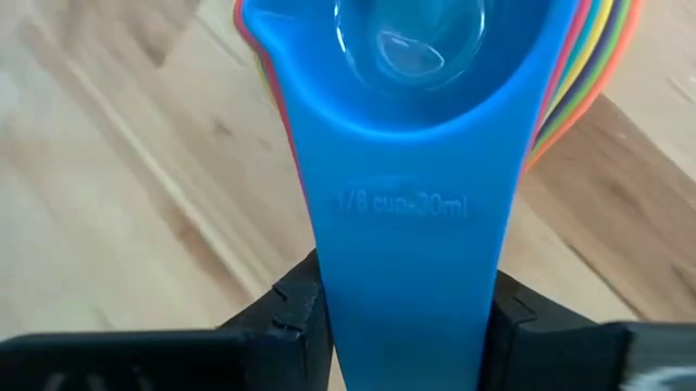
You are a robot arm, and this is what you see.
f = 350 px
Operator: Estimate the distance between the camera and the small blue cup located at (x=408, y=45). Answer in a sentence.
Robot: The depth of the small blue cup located at (x=408, y=45) is 3.2 in.
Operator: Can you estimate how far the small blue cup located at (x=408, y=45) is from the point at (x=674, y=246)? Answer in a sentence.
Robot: The direct distance between the point at (x=674, y=246) and the small blue cup located at (x=408, y=45) works out to 4.8 in.
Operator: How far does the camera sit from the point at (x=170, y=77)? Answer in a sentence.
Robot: From where the picture was taken, the point at (x=170, y=77) is about 7.2 in away.
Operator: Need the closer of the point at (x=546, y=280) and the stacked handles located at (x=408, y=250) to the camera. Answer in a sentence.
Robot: Between the stacked handles located at (x=408, y=250) and the point at (x=546, y=280), the nearer to the camera turns out to be the stacked handles located at (x=408, y=250).
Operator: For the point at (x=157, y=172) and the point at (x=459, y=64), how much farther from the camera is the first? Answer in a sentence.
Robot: From the viewpoint, the point at (x=157, y=172) is farther than the point at (x=459, y=64) by approximately 4.7 in.
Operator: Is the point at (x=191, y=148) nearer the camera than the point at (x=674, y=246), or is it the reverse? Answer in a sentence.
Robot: Comparing the point at (x=191, y=148) and the point at (x=674, y=246), the smaller distance from the camera belongs to the point at (x=674, y=246).
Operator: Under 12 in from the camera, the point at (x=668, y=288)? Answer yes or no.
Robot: Yes
